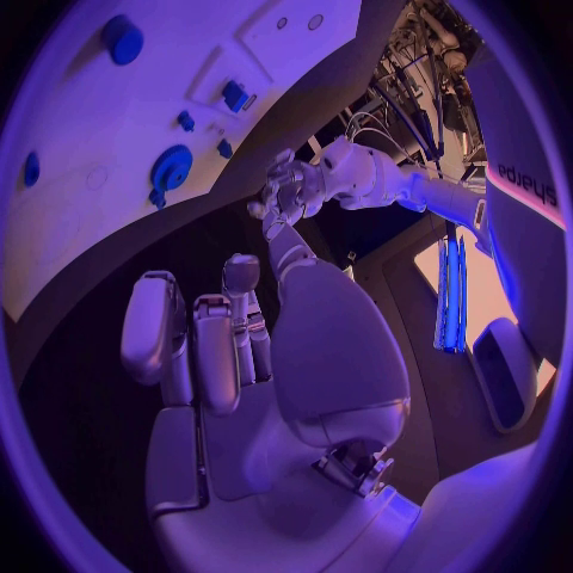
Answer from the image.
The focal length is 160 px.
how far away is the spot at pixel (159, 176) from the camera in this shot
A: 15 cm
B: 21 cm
A: 15 cm
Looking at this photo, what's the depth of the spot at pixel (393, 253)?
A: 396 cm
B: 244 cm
B: 244 cm
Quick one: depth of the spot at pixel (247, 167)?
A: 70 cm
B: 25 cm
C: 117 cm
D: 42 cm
D: 42 cm
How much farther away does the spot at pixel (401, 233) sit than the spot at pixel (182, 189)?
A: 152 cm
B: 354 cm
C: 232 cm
C: 232 cm
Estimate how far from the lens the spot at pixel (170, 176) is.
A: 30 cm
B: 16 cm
B: 16 cm
